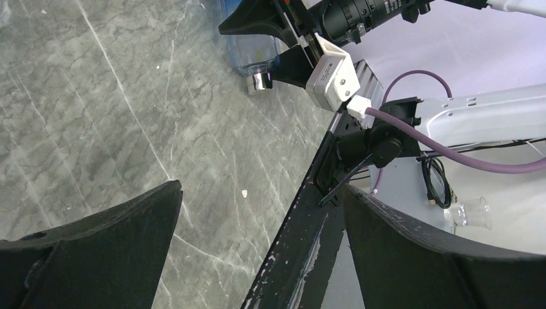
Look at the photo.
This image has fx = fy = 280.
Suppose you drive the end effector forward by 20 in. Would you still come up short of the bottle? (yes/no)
no
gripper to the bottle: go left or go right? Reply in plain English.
left
